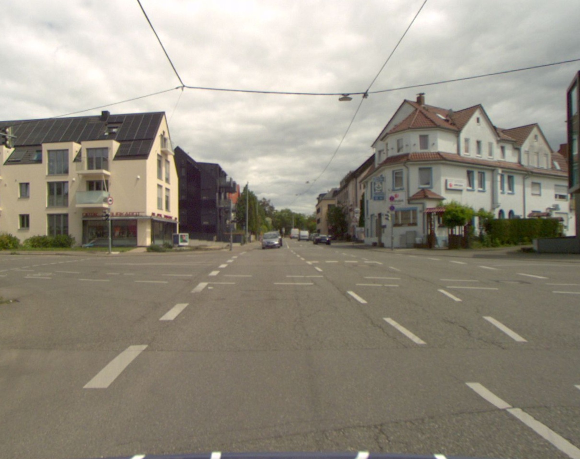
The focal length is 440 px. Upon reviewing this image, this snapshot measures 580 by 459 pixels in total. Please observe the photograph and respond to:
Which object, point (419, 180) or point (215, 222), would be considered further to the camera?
point (215, 222)

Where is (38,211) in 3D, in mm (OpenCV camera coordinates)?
(-21870, -1608, 34471)

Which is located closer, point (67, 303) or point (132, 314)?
point (132, 314)

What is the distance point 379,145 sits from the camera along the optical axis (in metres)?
45.9

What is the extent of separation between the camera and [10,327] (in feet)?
22.6

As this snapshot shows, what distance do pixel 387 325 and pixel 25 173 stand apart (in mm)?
37153

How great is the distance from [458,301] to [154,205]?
30.6m

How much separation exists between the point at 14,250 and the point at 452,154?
37.0 metres

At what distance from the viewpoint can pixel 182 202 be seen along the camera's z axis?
52.3 meters

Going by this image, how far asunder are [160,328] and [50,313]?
9.18 ft

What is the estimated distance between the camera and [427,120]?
133 ft

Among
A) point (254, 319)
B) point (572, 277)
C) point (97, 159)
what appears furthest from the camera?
point (97, 159)

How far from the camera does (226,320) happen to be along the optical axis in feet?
25.6

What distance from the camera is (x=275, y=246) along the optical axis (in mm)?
40361

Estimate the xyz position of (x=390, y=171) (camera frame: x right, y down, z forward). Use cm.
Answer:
(837, -514, 4088)

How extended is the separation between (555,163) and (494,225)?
19913 millimetres

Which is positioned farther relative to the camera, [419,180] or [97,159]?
[419,180]

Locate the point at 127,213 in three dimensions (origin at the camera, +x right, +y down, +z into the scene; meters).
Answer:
(-13.71, -1.35, 34.53)

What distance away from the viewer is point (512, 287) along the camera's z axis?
41.0ft

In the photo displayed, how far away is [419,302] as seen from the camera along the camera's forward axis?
9.66 meters

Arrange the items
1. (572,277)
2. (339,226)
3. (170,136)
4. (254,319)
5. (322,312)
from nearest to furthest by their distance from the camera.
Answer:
1. (254,319)
2. (322,312)
3. (572,277)
4. (170,136)
5. (339,226)

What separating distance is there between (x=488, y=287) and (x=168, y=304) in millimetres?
8373

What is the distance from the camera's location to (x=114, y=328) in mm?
6907
